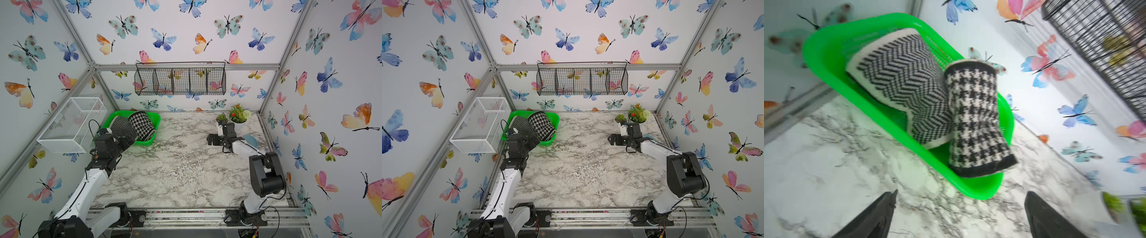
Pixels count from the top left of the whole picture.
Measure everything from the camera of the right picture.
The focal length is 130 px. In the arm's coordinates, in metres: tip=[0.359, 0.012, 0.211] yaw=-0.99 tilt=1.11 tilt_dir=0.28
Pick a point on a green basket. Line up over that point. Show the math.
Green basket: at (826, 61)
Spot straight below the gripper: (900, 204)
Error right in the picture ≈ -0.160 m
Error up in the picture ≈ 0.171 m
Picture right, in the arm's axes = (cos(yaw), sin(yaw)) = (cos(-0.99), sin(-0.99)) = (0.549, -0.836)
Picture up, in the arm's axes = (-sin(yaw), cos(yaw)) = (0.836, 0.549)
Move = error right × picture right + error up × picture up = -0.160 × (0.549, -0.836) + 0.171 × (0.836, 0.549) = (0.055, 0.228) m
New position = tip + move = (0.359, 0.012) + (0.055, 0.228) = (0.414, 0.240) m
Distance to move = √(0.055² + 0.228²) = 0.235 m
Lined up already (within 0.02 m)? 0.235 ≥ 0.02, so no
